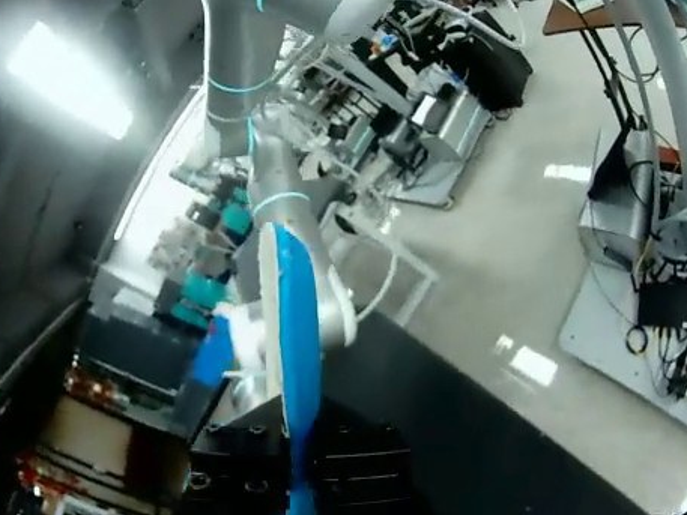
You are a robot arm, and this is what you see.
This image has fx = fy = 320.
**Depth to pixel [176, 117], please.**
That's 169.9 inches.

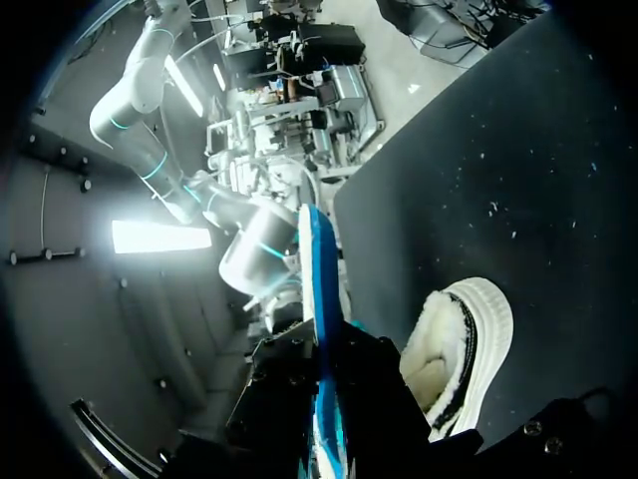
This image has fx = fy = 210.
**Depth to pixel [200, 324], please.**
That's 135.5 inches.

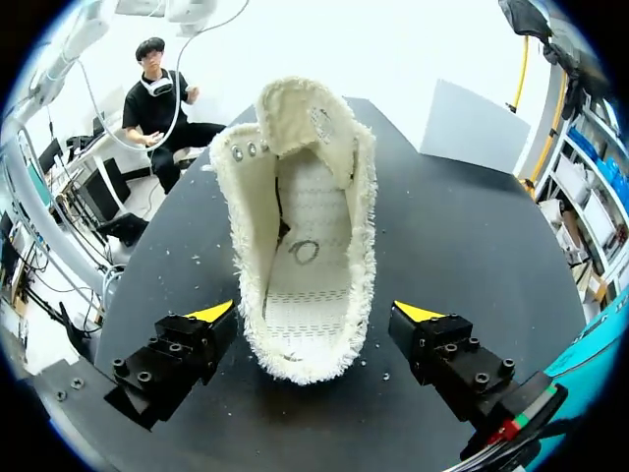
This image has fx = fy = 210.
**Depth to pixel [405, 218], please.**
That's 8.0 inches.

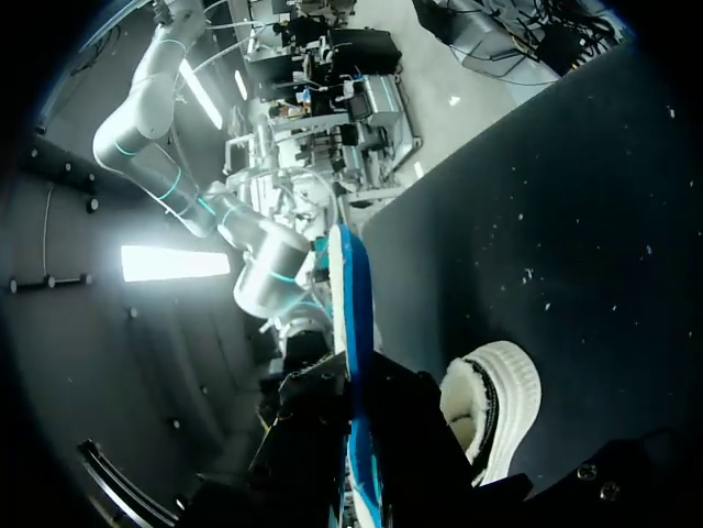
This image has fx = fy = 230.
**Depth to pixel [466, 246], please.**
That's 7.5 inches.

